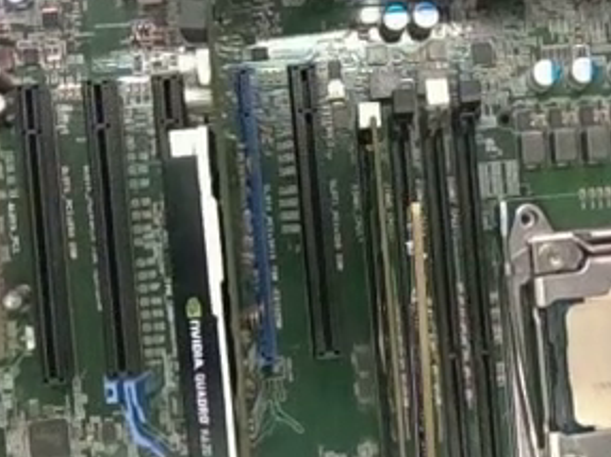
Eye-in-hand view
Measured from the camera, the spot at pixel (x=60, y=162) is 27 cm away.
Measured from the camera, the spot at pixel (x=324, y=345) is 26 cm away.
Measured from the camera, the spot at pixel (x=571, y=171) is 26 cm away.
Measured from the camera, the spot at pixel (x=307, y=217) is 26 cm away.
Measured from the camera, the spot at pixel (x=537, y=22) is 27 cm away.
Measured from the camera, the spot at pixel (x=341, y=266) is 26 cm away.
